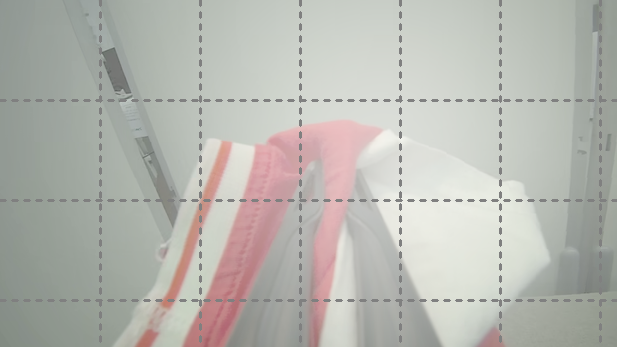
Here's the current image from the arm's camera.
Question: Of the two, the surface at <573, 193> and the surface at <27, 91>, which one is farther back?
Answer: surface at <573, 193>

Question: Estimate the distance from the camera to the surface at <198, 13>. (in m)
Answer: 0.602

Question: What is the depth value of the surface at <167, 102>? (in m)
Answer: 0.719

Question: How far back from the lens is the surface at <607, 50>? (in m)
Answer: 0.420

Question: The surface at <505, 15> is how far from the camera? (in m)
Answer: 0.444

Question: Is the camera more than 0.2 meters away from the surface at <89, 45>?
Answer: yes

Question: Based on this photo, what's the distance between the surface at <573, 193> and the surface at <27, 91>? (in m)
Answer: 1.017

